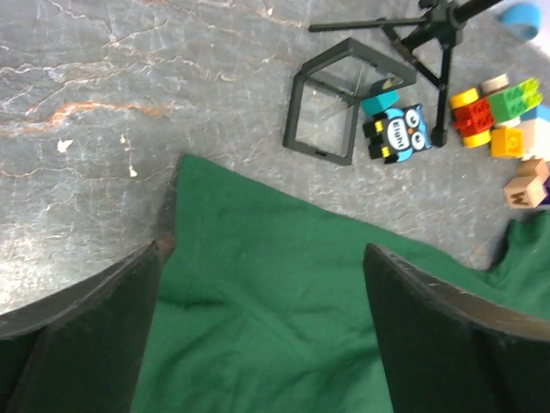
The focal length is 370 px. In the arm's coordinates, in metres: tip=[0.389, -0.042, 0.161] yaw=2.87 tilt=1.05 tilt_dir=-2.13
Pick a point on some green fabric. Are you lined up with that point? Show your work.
Green fabric: pixel (262, 346)
Going straight down, the gripper lands at: (180, 250)
Offset right in the image ≈ 0.068 m
Offset up in the image ≈ -0.079 m
Image right, in the arm's axes = (cos(yaw), sin(yaw)) = (cos(2.87), sin(2.87)) = (-0.963, 0.268)
Image up, in the arm's axes = (-sin(yaw), cos(yaw)) = (-0.268, -0.963)
Move = offset right * image right + offset up * image up = 0.068 * (-0.963, 0.268) + (-0.079) * (-0.268, -0.963) = (-0.044, 0.094) m
New position = tip + move = (0.389, -0.042) + (-0.044, 0.094) = (0.345, 0.052) m
Distance to move = sqrt((-0.044)^2 + 0.094^2) = 0.104 m
Lined up (within 0.02 m)? 0.104 >= 0.02, so no
